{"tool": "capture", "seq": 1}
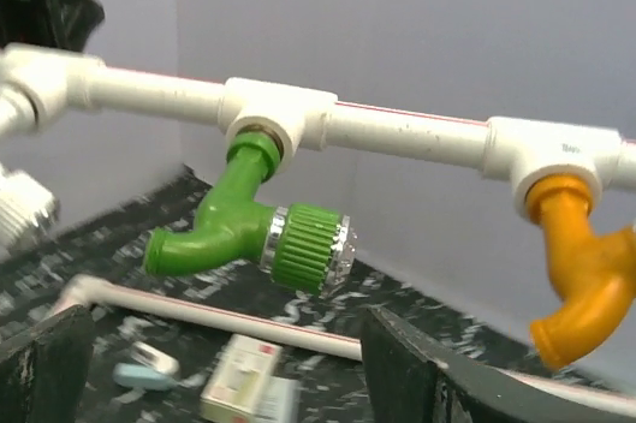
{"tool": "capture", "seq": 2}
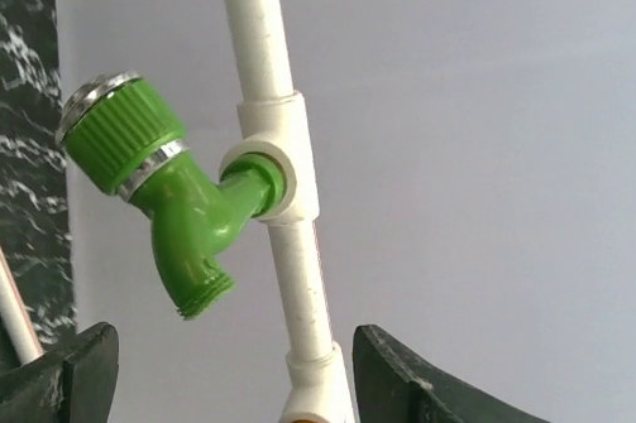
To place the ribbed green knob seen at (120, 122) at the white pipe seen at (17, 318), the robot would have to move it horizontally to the left in the image.
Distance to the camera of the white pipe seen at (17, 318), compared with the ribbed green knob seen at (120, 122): farther.
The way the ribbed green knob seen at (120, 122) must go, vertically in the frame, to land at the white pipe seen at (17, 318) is down.
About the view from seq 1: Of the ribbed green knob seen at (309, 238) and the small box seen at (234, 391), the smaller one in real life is the ribbed green knob.
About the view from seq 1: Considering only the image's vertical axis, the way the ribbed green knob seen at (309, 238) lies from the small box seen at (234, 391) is up.
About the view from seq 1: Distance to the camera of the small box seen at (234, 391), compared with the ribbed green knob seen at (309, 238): farther.
